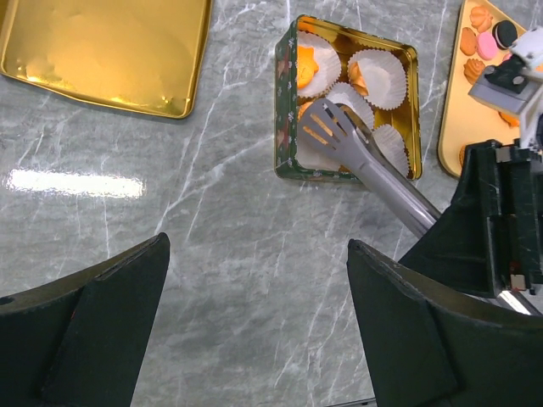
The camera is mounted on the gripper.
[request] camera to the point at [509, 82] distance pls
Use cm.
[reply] Roughly 22.5 centimetres.
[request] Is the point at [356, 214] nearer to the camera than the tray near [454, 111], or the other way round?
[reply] Closer: the point at [356, 214]
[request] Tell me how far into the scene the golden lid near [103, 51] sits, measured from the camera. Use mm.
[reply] Around 321 millimetres.
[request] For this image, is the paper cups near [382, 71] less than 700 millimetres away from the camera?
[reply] Yes
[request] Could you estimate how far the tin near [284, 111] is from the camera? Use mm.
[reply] It's roughly 359 millimetres from the lens.
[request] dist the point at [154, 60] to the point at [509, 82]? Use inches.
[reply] It's about 12.2 inches.
